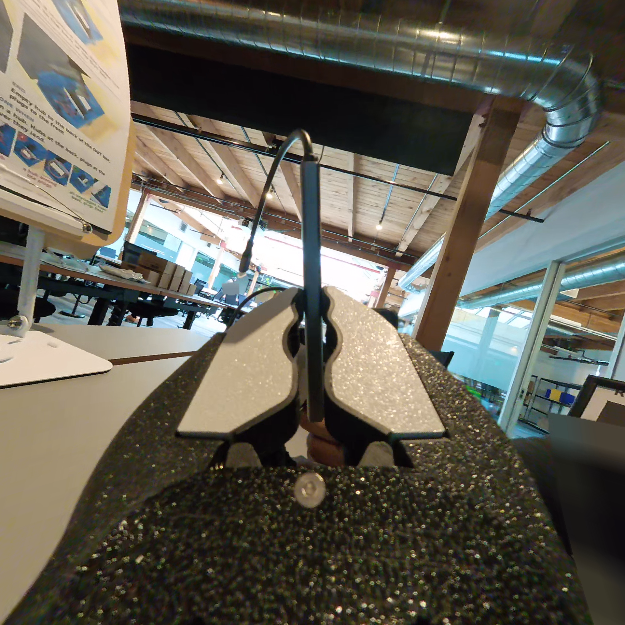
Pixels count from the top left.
Prompt: Say the depth of point (496, 108).
Response: about 1.84 metres

Prompt: is point (539, 119) further away than 4 metres from cam
True or false?
Response: false

Prompt: hey which is further back, point (214, 404) or point (494, 321)
Response: point (494, 321)

Prompt: Range to point (458, 400)?
Response: about 0.07 metres

Prompt: How far does point (249, 94) lie from the point of view of this shot?
Response: about 2.32 metres

Prompt: i need the depth for point (392, 607)
Response: about 0.04 metres

Prompt: How far apart, point to point, are point (214, 404) and point (458, 400)?
Response: about 0.07 metres

